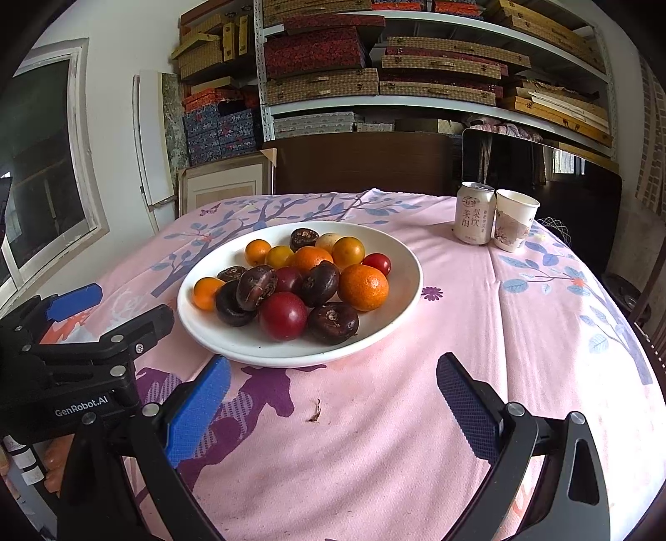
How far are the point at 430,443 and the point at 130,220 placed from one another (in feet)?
4.990

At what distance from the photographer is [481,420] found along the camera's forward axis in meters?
0.068

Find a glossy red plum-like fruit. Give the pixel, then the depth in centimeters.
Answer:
[283, 316], 19.4 centimeters

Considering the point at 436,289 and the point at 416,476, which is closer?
the point at 416,476

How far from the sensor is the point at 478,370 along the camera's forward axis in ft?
0.574

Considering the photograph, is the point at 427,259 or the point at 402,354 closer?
the point at 402,354

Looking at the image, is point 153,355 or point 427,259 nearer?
point 153,355

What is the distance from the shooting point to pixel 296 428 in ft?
0.506

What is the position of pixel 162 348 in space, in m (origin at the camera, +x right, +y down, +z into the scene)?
(-0.177, 0.067, 0.216)

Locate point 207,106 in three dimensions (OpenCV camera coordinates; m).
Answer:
(-0.746, -1.036, 1.096)

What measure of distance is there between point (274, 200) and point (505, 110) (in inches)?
42.76

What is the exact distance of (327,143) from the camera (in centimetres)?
104.9

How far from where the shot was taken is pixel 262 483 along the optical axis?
0.392 ft

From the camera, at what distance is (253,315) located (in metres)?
0.223

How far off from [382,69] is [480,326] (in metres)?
1.146

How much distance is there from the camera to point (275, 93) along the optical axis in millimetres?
950

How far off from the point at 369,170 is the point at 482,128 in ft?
1.939

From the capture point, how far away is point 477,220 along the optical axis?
33.0cm

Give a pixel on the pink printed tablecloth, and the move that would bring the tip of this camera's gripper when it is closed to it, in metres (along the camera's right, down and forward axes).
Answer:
[479,366], offset (0.117, 0.031, 0.048)
